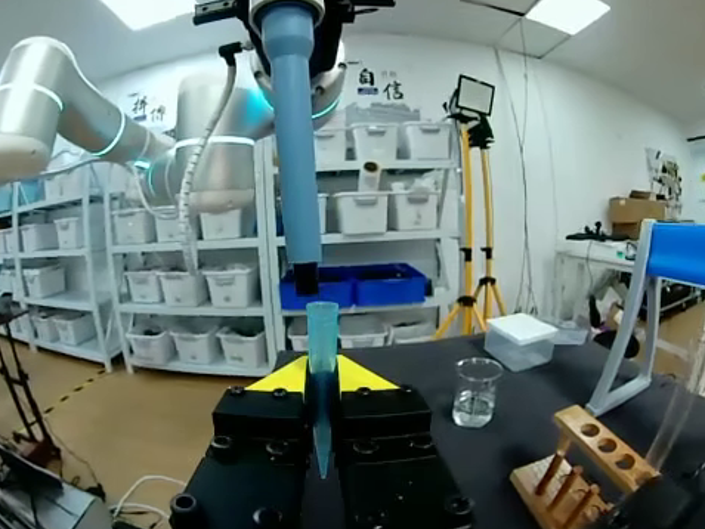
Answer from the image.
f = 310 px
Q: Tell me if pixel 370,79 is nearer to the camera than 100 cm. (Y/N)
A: N
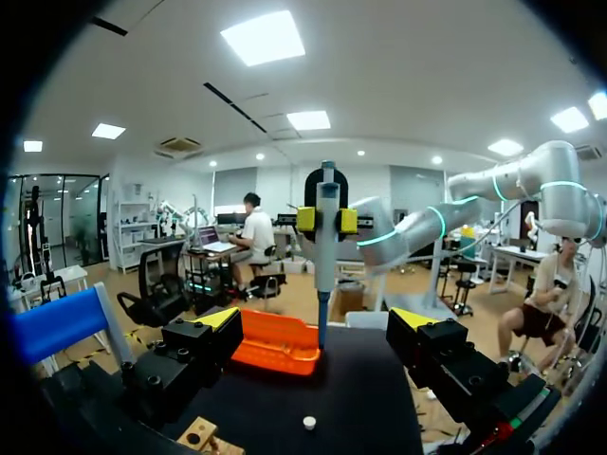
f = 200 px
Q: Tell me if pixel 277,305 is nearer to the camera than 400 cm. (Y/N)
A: Y
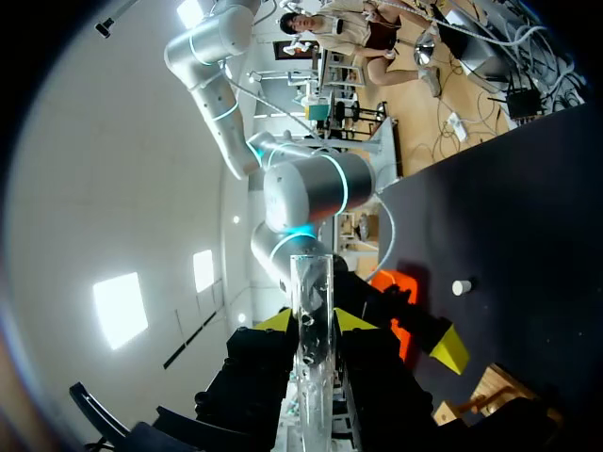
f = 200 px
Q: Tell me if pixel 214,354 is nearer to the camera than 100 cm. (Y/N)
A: N
